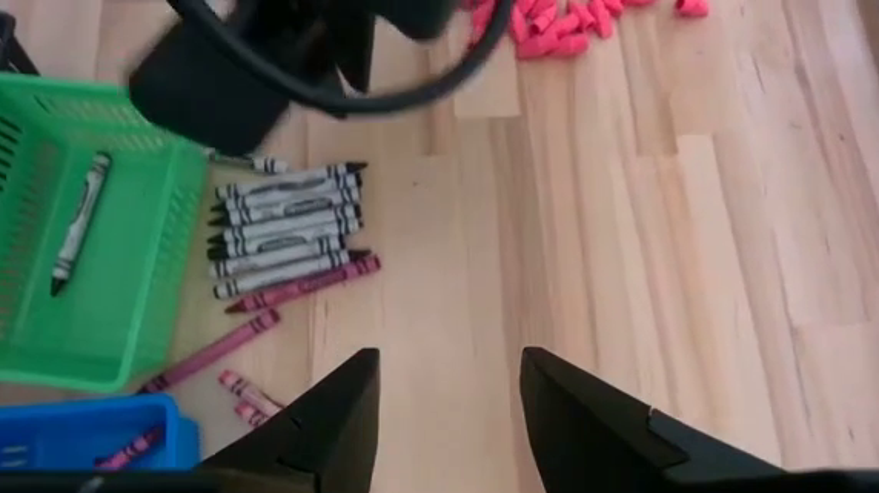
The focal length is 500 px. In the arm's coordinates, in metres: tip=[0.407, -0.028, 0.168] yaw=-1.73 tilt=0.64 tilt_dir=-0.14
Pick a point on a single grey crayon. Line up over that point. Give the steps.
Single grey crayon: pixel (79, 223)
Where the gripper would land: (429, 398)
Offset right in the picture ≈ -0.203 m
Offset up in the picture ≈ 0.096 m
Picture right, in the arm's axes = (cos(yaw), sin(yaw)) = (cos(-1.73), sin(-1.73)) = (-0.159, -0.987)
Picture up, in the arm's axes = (-sin(yaw), cos(yaw)) = (0.987, -0.159)
Move = offset right × picture right + offset up × picture up = -0.203 × (-0.159, -0.987) + 0.096 × (0.987, -0.159) = (0.127, 0.185) m
Target = tip + move = (0.407, -0.028) + (0.127, 0.185) = (0.534, 0.157) m
Distance to move = √(0.127² + 0.185²) = 0.224 m
Lined up to begin with (within 0.02 m)? 0.224 ≥ 0.02, so no
